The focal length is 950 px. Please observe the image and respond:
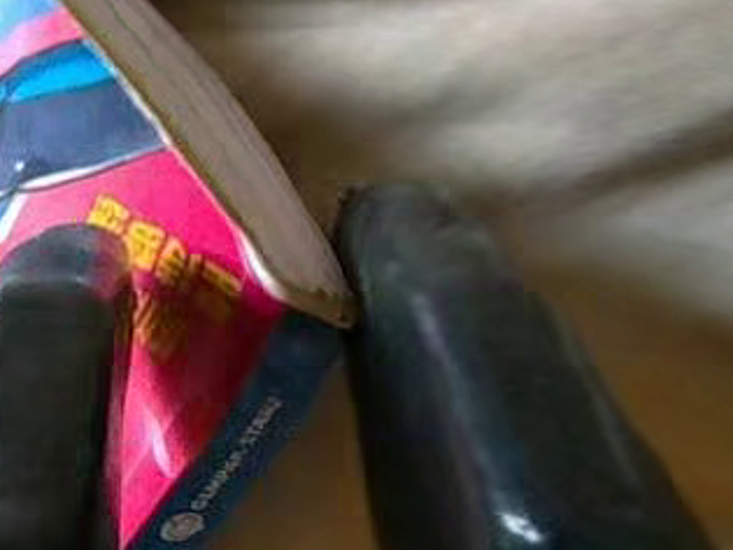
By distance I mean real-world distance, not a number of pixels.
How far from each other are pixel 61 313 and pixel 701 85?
0.209 feet

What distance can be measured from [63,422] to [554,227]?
0.197 ft

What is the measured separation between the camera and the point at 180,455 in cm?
10.4

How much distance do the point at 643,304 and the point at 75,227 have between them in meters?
0.062

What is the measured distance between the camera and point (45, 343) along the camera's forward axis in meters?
0.065

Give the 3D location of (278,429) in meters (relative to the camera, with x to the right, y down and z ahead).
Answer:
(-0.010, 0.017, 0.102)

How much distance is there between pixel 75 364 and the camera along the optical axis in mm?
64

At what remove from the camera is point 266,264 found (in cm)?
9.6

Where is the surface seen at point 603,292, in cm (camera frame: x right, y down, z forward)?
(2.4, 0.2, 10.1)

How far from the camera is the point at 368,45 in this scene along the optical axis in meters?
0.109

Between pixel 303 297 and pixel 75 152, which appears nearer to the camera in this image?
pixel 303 297

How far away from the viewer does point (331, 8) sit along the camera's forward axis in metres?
0.112

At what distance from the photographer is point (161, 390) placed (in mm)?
105

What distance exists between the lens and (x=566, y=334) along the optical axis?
0.283 ft

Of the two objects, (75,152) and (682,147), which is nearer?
(682,147)

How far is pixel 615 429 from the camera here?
7.2 centimetres

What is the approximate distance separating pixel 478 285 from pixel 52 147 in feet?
0.216

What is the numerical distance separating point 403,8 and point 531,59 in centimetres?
1.6

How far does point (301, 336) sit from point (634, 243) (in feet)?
0.116

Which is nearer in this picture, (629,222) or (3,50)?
(629,222)

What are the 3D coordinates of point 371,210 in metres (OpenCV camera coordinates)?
(0.000, -0.007, 0.104)
